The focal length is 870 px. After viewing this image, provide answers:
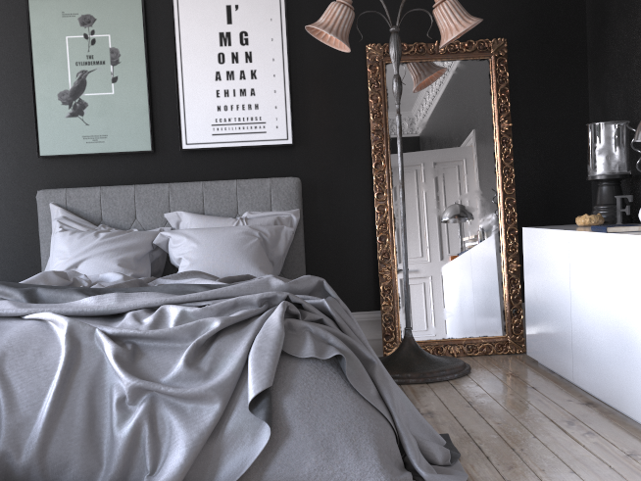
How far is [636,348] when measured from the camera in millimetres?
3854

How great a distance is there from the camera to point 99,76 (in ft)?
19.6

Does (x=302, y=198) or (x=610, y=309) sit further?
(x=302, y=198)

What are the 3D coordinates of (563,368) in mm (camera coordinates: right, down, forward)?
(1384, 733, 4925)

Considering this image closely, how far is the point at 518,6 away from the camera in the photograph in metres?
6.13

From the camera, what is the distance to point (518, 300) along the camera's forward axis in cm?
601

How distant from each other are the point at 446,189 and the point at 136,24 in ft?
7.89

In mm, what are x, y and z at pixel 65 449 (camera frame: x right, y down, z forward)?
(-953, 780, 3230)

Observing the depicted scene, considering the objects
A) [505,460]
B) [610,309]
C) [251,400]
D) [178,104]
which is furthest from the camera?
[178,104]

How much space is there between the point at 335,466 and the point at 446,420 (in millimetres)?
1214

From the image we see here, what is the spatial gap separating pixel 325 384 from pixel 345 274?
2824 millimetres

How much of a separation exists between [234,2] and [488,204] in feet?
7.32

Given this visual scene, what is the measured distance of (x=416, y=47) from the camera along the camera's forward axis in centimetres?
606

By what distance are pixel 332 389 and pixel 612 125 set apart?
2.86 m

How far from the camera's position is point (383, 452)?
322 cm

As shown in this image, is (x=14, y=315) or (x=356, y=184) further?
(x=356, y=184)

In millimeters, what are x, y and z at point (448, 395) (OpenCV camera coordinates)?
(712, 862, 4806)

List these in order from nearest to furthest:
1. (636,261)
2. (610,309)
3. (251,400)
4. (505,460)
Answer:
(251,400), (505,460), (636,261), (610,309)

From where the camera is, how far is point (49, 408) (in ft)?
10.6

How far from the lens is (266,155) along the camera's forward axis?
610cm

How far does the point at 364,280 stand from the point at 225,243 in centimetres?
121

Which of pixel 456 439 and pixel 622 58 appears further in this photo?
pixel 622 58

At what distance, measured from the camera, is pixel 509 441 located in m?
3.82
